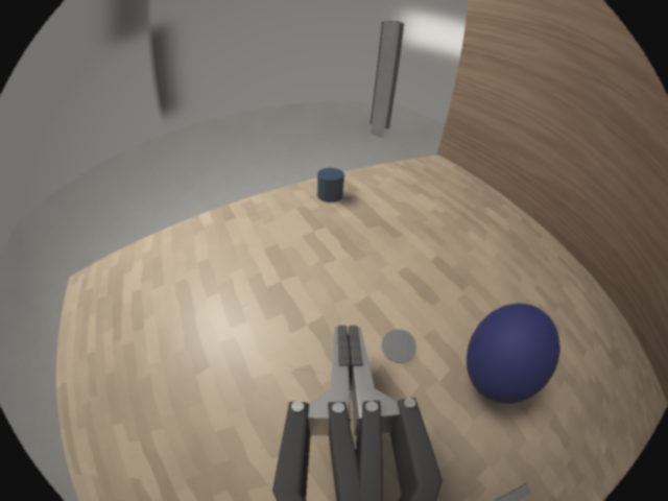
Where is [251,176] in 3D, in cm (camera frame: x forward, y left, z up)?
(164.1, 64.7, 57.3)

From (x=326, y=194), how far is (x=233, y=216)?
106 millimetres

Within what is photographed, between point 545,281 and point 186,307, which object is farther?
point 545,281

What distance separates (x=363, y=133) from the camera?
8.417 feet

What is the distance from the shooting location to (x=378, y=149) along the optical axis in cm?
217.2

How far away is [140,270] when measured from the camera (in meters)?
0.171

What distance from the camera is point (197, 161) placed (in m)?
1.892

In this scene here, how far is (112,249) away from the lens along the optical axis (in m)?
1.028

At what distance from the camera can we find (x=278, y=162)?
1832mm

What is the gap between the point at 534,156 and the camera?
0.816 ft

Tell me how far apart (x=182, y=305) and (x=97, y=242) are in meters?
1.890

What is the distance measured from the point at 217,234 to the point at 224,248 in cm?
2.5

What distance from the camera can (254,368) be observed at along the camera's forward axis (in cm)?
12.8

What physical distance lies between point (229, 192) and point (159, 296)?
1.521m

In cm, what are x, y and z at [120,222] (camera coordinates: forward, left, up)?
(121.8, 165.7, 21.5)

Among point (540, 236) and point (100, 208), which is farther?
point (100, 208)
